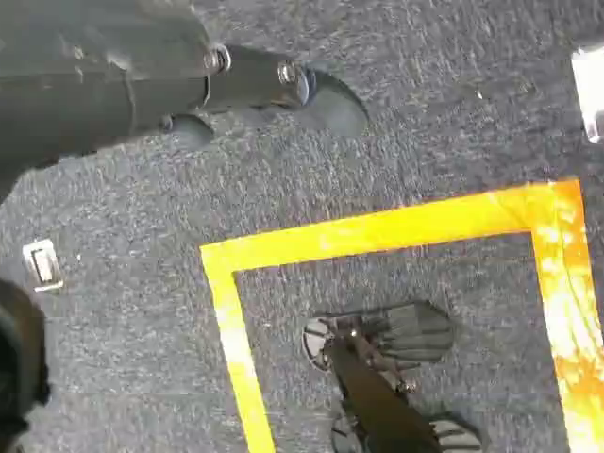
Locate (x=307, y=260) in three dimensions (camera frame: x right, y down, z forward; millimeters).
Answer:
(6, 52, 608)

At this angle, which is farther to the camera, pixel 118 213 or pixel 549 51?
pixel 118 213

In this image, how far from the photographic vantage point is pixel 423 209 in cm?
54.9

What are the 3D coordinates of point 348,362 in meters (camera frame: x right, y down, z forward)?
(0.054, 0.162, 0.483)

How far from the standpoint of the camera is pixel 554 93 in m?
0.485

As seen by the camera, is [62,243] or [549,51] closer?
[549,51]

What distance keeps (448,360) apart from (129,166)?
0.594 metres

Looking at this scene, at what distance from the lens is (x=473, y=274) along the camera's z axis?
53.8cm

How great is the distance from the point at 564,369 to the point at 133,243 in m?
0.675

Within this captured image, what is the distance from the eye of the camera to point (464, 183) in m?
0.528

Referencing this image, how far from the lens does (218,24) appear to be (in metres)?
0.605

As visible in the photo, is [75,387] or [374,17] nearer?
[374,17]

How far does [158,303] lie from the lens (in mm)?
712

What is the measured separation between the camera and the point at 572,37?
1.553 ft

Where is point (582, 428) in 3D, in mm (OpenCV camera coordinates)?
(345, 250, 521)

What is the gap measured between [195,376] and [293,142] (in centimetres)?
44.2

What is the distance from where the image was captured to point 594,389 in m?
0.512

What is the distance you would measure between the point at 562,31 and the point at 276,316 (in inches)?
20.36

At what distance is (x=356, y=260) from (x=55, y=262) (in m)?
0.604

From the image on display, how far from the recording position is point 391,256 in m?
0.568

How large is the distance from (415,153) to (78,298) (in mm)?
675
